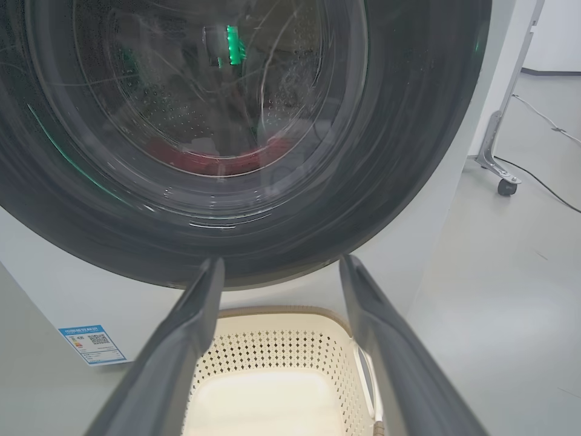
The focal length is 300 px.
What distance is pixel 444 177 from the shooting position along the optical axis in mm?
371

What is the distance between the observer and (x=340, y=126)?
317mm

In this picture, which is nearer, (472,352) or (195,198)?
(195,198)

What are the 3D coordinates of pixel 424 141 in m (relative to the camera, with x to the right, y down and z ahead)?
(0.126, -0.072, 0.285)

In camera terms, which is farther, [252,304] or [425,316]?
[425,316]

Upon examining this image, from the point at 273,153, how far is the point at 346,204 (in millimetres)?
101

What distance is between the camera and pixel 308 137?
0.331 m

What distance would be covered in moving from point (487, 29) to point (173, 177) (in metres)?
0.330

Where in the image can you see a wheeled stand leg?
(491, 165)

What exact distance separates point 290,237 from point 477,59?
23.6 centimetres

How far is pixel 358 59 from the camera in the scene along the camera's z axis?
0.938 ft

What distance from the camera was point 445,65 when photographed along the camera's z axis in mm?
256

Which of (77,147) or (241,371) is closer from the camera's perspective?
(77,147)

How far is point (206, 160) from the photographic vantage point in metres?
0.349

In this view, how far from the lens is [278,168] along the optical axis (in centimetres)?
35.0

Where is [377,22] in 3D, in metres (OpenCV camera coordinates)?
(0.076, -0.171, 0.265)

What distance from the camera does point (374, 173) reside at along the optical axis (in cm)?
31.0

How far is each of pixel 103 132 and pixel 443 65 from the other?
33.9 centimetres
